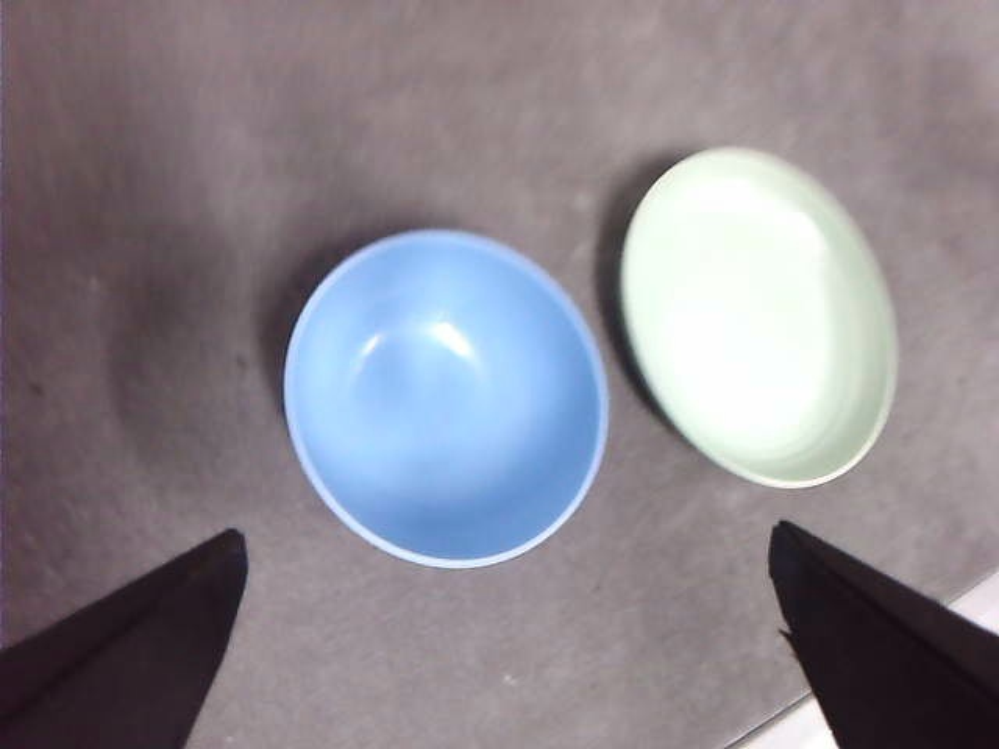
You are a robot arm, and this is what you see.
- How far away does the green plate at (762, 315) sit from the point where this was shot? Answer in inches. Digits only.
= 17.0
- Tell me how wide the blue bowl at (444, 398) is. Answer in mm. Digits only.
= 137
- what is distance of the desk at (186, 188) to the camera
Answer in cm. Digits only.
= 30.9
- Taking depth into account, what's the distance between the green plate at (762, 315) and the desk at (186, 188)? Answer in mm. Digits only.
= 322
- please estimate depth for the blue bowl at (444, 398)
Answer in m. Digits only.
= 0.332
